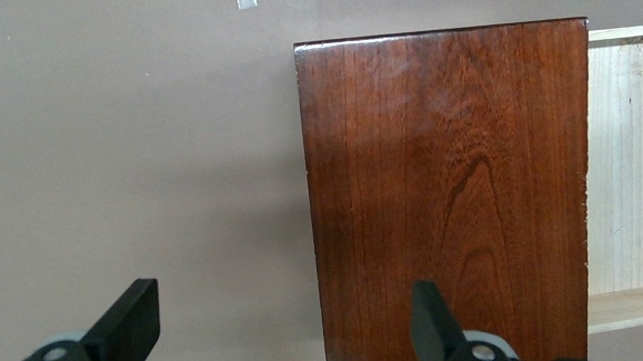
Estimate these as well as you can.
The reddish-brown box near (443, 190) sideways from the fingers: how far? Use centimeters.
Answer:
12.7 cm right.
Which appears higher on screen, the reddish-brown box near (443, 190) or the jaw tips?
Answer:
The reddish-brown box near (443, 190).
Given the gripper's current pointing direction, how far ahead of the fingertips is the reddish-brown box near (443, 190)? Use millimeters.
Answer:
222 mm.
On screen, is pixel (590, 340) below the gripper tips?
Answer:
Yes.
